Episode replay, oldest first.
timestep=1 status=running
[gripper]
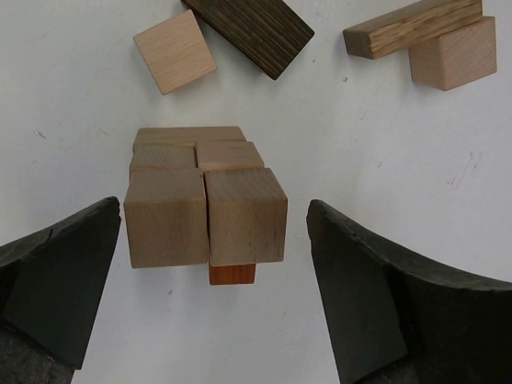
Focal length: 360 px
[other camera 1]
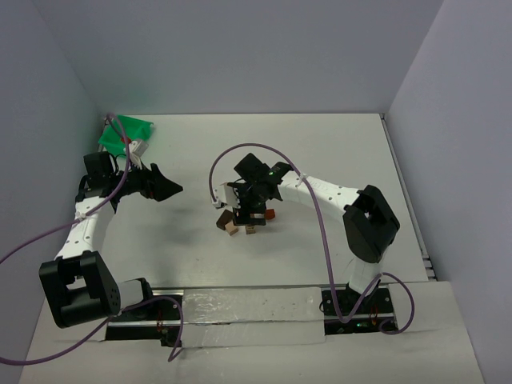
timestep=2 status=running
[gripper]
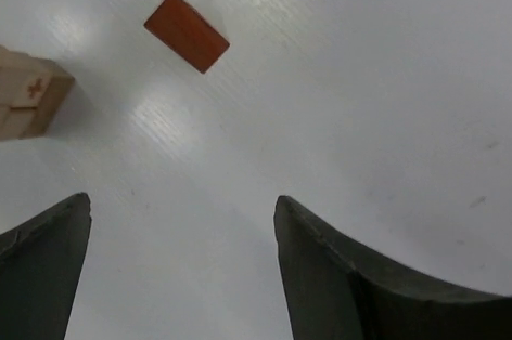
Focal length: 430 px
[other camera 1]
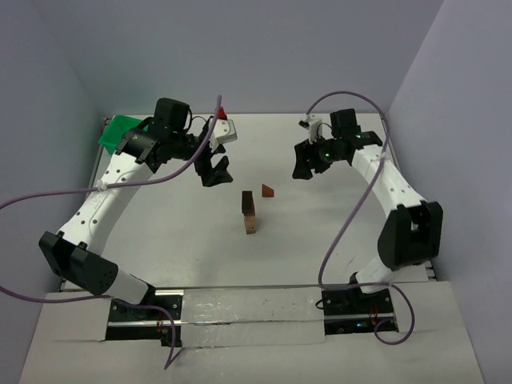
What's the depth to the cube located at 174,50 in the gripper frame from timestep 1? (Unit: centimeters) 16.8 cm
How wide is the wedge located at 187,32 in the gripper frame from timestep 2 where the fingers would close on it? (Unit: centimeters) 3.0 cm
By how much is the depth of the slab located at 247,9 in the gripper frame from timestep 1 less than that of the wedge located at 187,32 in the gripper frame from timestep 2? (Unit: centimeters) 12.5 cm
